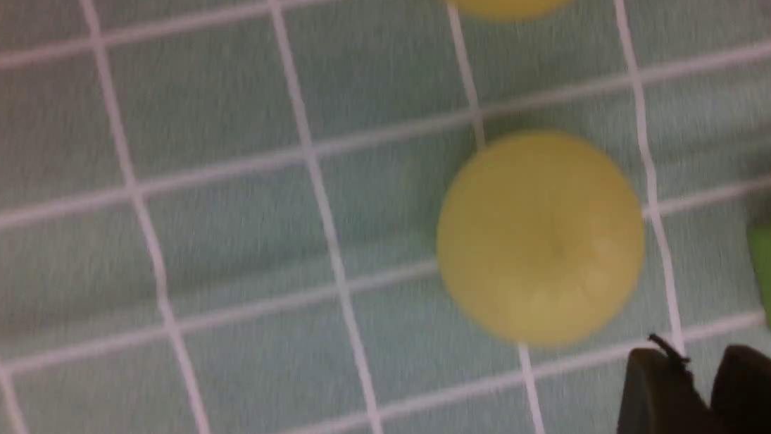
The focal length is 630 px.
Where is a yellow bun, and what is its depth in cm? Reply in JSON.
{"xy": [541, 222], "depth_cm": 15.2}
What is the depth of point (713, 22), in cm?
18.9
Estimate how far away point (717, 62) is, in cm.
19.0
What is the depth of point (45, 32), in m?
0.170
